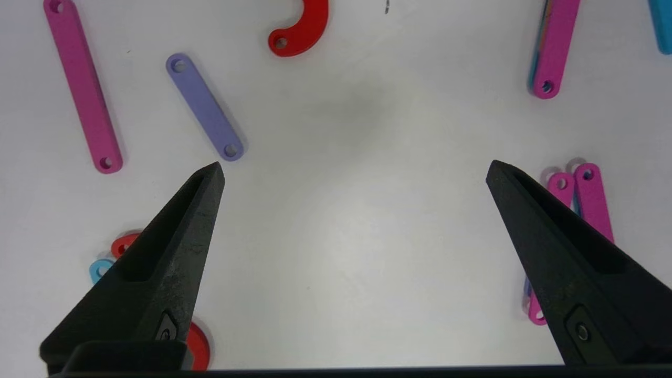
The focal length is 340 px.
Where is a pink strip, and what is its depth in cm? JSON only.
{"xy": [106, 154], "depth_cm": 25.2}
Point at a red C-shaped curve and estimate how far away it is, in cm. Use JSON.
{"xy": [292, 40], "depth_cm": 24.9}
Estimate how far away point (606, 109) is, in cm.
27.0
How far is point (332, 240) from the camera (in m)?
0.277
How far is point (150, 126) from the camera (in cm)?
25.8
